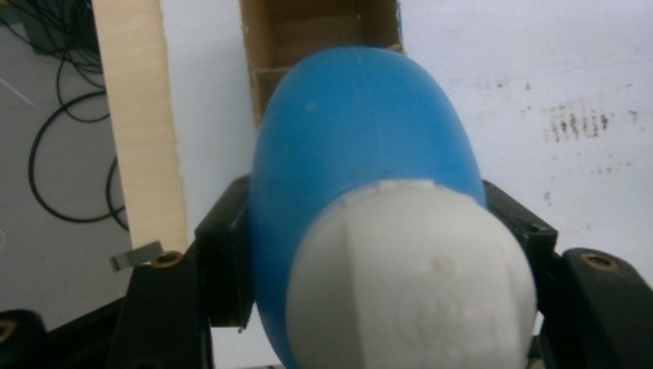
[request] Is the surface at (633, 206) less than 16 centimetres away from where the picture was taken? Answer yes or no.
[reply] no
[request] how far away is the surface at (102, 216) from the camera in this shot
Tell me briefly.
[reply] Looks like 108.4 centimetres.
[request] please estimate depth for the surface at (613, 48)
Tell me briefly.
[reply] I'd say 36.6 centimetres.
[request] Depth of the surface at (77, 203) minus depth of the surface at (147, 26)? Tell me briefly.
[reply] Around 70.2 centimetres deeper.
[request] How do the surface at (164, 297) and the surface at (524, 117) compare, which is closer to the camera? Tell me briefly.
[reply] Looks like the surface at (164, 297).
